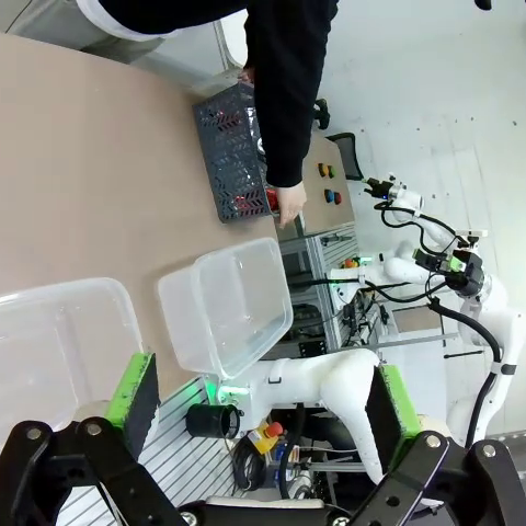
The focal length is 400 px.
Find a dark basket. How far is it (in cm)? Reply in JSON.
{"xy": [226, 119], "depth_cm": 79.5}
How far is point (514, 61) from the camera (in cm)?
265.1
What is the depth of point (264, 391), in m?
0.935
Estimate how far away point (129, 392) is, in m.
0.116
